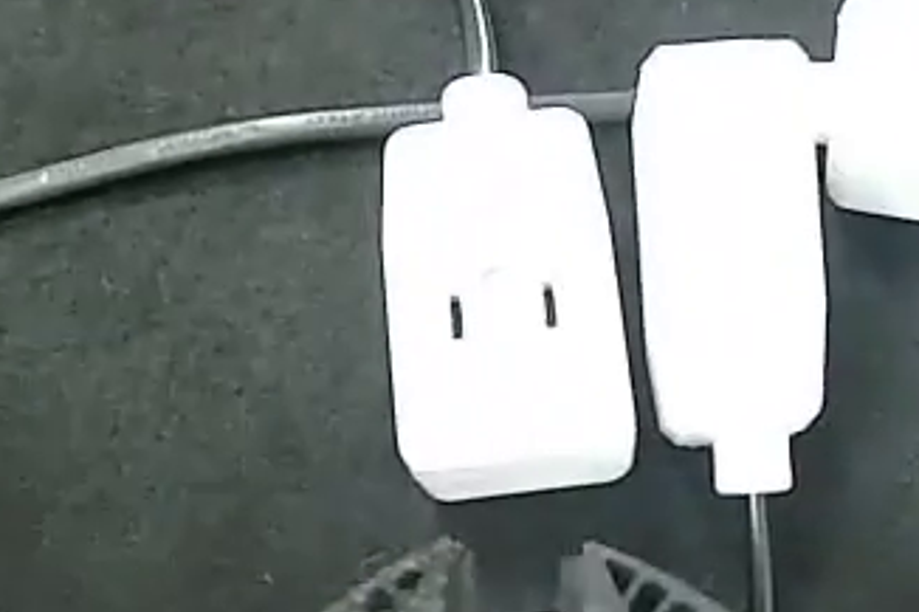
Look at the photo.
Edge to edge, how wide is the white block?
It's about 23 mm across.

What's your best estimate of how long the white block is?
It's 57 mm long.

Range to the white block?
Roughly 156 mm from the viewpoint.

